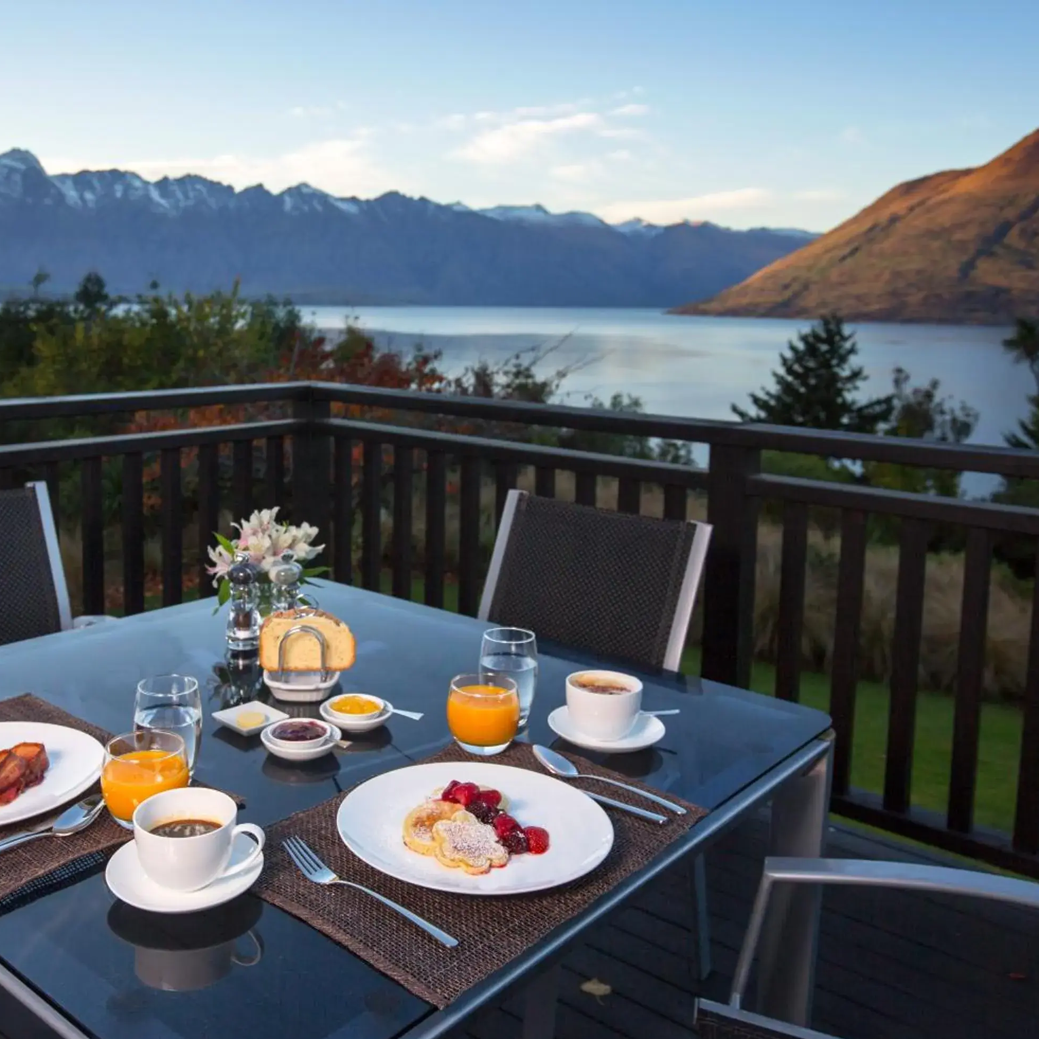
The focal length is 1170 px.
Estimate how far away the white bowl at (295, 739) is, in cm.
145.6
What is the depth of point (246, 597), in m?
1.890
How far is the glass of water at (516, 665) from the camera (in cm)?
162.7
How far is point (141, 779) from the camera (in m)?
1.263
